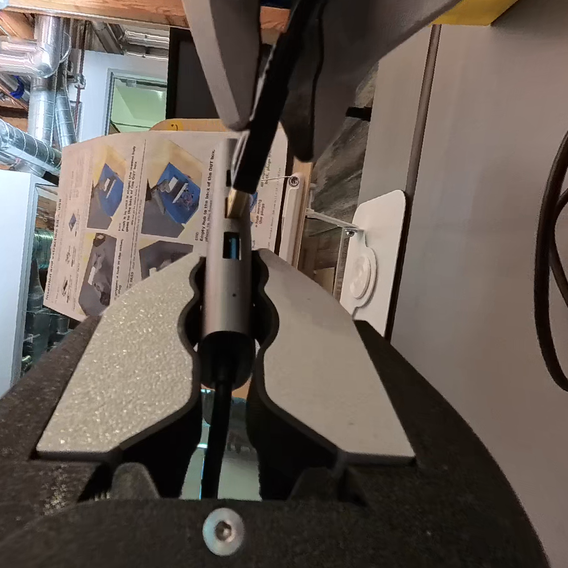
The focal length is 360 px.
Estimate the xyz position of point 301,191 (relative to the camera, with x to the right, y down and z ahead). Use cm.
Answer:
(1.5, -10.7, 41.5)

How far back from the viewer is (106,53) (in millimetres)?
3926

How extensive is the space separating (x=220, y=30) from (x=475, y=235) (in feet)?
0.999

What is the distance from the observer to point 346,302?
0.577 metres

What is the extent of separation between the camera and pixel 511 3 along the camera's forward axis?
0.321m

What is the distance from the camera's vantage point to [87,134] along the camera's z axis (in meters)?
3.624

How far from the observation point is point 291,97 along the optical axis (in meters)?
0.112

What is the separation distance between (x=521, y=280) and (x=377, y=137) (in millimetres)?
363

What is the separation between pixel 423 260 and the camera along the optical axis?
1.311 ft

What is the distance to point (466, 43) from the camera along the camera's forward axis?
0.381 meters

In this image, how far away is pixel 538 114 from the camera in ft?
0.934

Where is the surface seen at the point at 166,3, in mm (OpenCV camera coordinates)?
(-877, -2057, 2483)

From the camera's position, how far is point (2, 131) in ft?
7.402

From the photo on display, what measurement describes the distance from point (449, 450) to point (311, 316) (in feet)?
0.135

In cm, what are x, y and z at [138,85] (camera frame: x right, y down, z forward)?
(-167.3, -226.5, 382.1)
